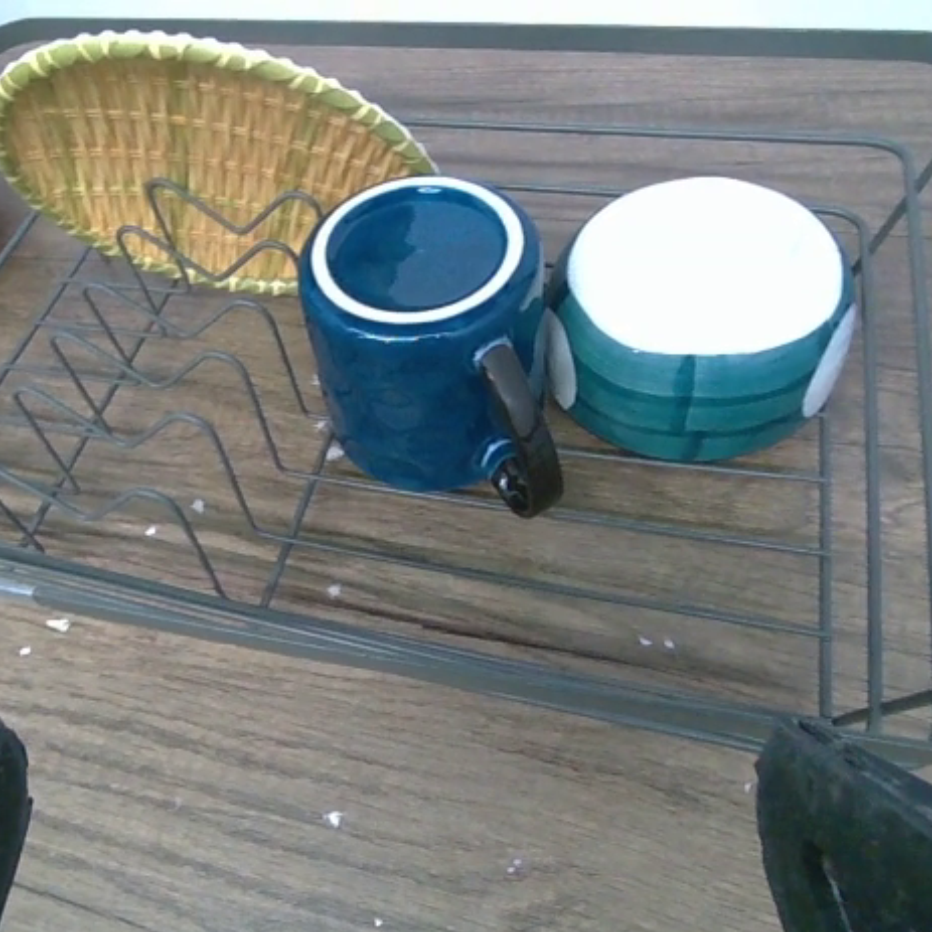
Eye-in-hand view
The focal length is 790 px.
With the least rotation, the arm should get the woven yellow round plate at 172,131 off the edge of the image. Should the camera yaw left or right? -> right
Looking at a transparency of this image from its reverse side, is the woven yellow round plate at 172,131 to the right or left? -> right
